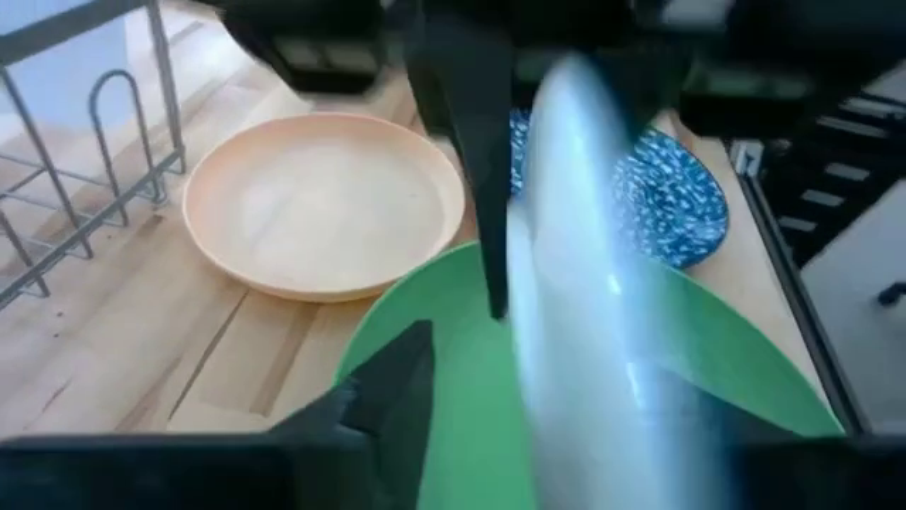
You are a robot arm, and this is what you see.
The distance from the gripper fingertips to the green plate at (715, 349) is what? -> 0.227 m.
From fingertips to the blue speckled plate at (668, 196), what's the distance? -> 0.338 m.
